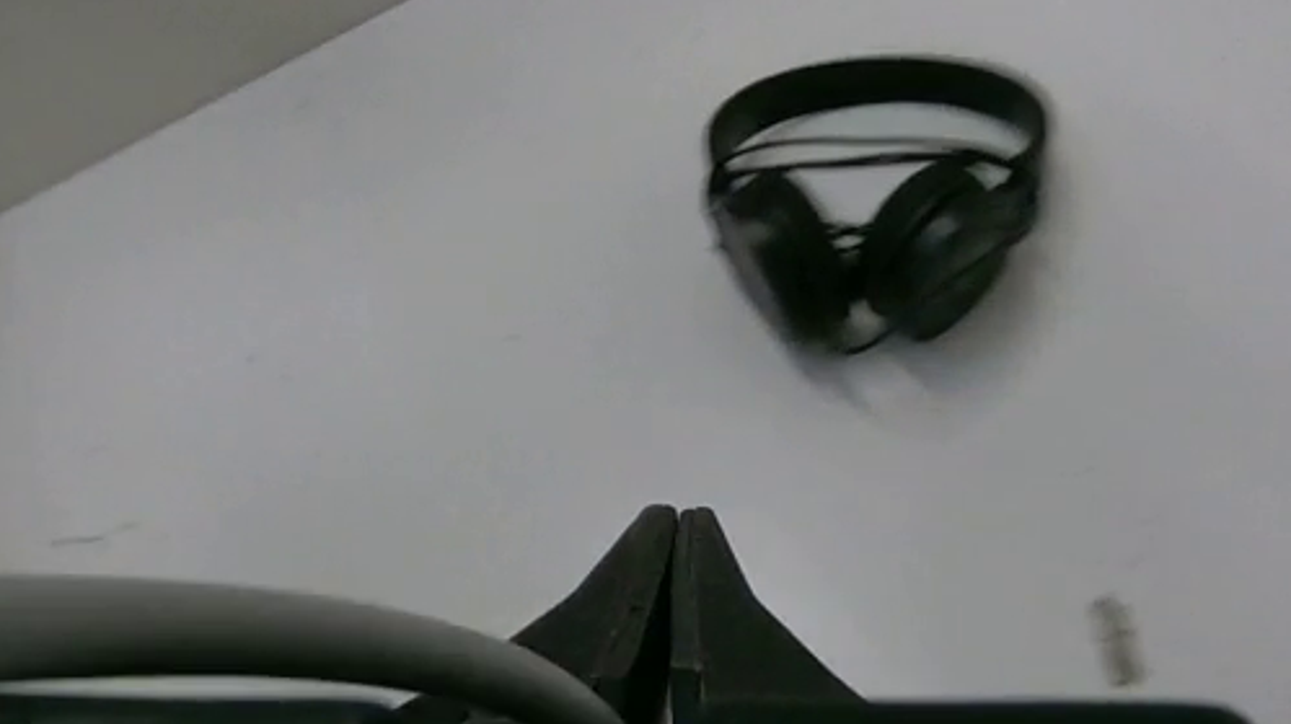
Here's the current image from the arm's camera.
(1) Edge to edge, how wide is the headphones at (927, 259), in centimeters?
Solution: approx. 12.8 cm
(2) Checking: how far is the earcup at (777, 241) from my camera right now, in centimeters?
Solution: approx. 38.5 cm
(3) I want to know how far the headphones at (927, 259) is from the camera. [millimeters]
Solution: approx. 369 mm
